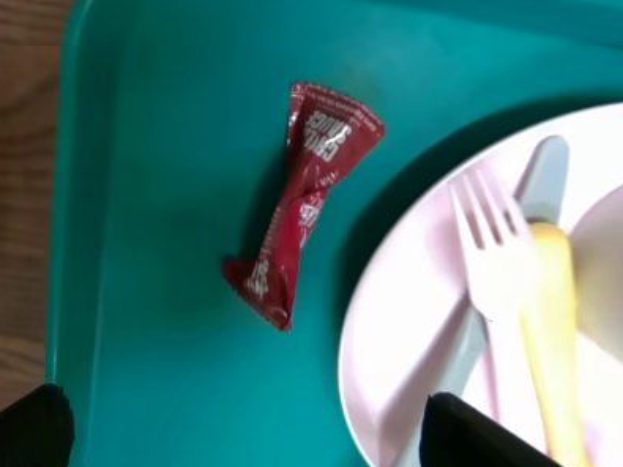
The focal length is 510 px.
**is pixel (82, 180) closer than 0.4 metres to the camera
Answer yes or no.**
yes

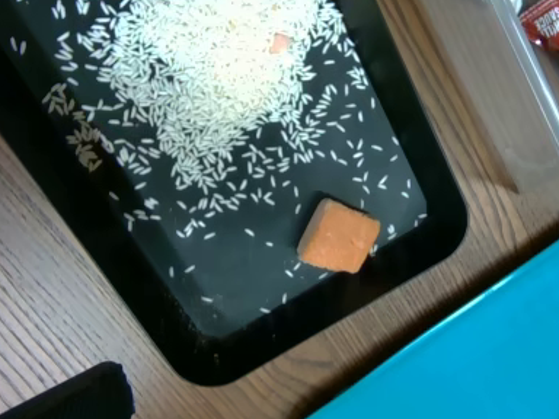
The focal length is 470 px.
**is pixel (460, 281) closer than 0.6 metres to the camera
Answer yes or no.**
yes

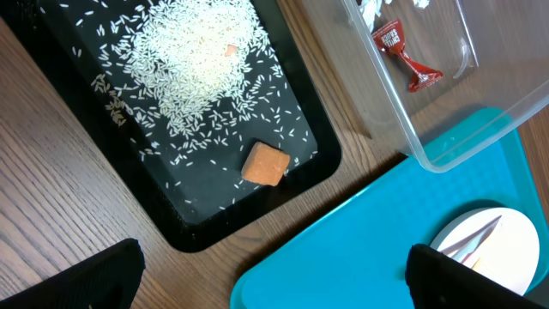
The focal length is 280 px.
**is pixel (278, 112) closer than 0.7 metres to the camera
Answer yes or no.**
yes

